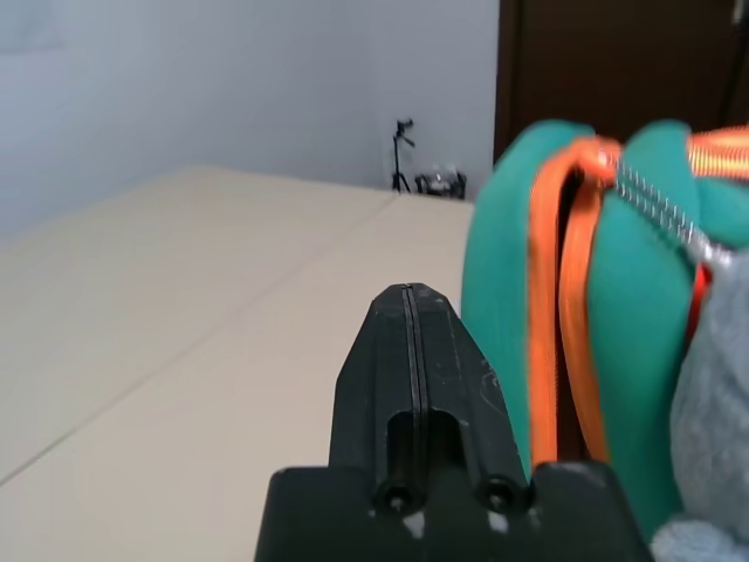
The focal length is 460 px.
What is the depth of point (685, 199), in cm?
14.3
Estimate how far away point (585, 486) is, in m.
0.061
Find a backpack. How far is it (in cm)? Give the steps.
Pixel: (581, 297)
Edges: (464, 272), (689, 330)
Size in pixels = sqrt((689 - 464)^2 + (330 - 272)^2) = 232 px
Physical size: about 7.2 cm
Depth = focal length * physical size / size in pixels = 460 * 7.2 / 232 = 14.3 cm
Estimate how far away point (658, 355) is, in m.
0.131
